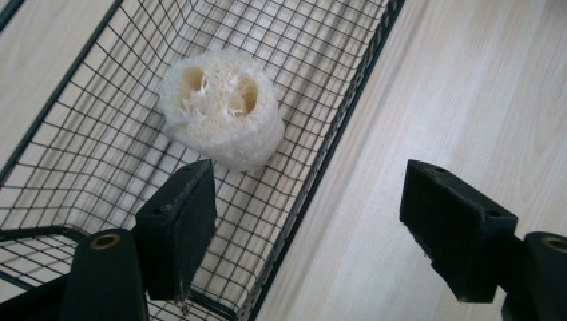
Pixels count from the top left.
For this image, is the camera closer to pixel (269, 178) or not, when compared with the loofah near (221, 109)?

No.

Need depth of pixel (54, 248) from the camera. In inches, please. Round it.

Its depth is about 8 inches.

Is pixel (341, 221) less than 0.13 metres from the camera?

No.

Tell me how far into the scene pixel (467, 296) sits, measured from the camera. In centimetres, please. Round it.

About 7 centimetres.

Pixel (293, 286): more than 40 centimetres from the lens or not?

No.

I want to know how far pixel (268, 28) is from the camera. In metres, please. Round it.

I'd estimate 0.25 metres.

